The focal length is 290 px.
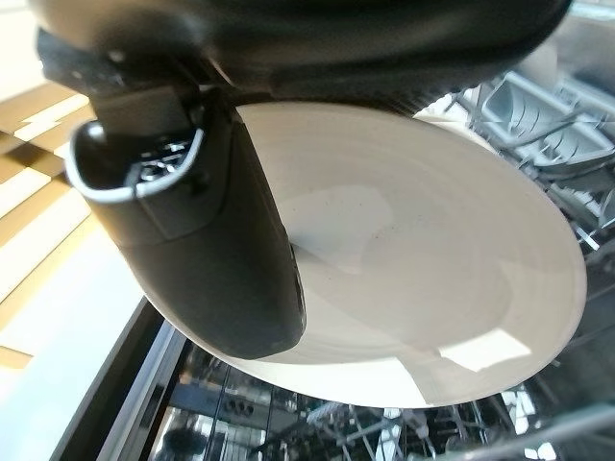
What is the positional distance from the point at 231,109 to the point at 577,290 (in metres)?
0.13

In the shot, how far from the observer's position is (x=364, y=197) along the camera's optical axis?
11.5 cm

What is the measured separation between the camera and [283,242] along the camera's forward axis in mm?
80

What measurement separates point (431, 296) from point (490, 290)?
28 millimetres

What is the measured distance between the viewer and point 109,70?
48 mm

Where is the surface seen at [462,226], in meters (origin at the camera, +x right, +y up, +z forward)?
(0.061, 0.006, 0.113)

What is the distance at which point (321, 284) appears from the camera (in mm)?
160

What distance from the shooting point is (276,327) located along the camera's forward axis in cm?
8.6

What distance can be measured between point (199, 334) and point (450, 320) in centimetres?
13.2

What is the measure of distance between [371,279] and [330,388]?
0.09 metres

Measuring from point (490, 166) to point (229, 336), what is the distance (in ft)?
0.31

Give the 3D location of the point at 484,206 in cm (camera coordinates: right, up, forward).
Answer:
(6.2, 1.2, 10.1)

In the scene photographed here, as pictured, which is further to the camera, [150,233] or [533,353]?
[533,353]

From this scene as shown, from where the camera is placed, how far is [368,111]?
75 mm

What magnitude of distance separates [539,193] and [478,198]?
0.057 feet

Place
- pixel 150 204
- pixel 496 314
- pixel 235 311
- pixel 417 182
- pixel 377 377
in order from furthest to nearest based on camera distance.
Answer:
pixel 377 377
pixel 496 314
pixel 417 182
pixel 235 311
pixel 150 204

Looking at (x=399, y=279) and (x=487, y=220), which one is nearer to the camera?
(x=487, y=220)

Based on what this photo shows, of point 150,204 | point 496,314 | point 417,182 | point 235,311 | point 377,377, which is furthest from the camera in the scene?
point 377,377

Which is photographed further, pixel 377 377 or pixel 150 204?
pixel 377 377

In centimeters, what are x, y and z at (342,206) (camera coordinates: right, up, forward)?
(1.5, 1.4, 12.0)

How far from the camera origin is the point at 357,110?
75 millimetres

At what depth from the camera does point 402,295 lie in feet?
0.52

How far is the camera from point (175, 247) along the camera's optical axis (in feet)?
0.20
